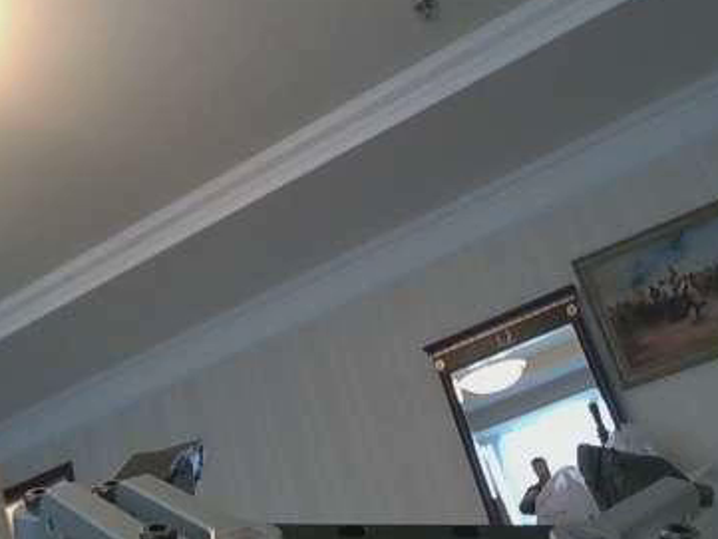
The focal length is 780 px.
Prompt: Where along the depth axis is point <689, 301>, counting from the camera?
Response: about 3.267 metres

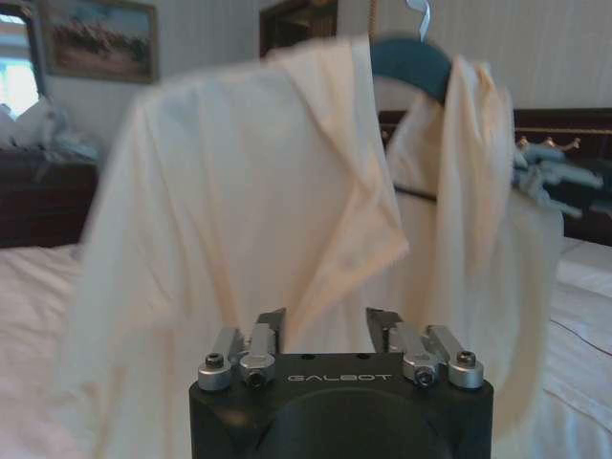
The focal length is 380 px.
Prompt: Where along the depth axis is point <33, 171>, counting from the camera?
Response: about 2.261 metres

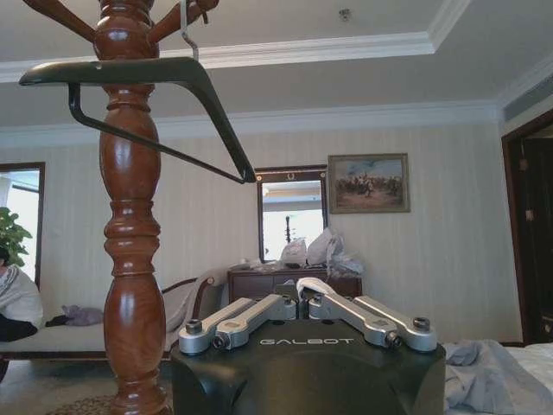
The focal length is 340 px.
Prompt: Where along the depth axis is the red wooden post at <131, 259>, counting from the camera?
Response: about 0.460 metres

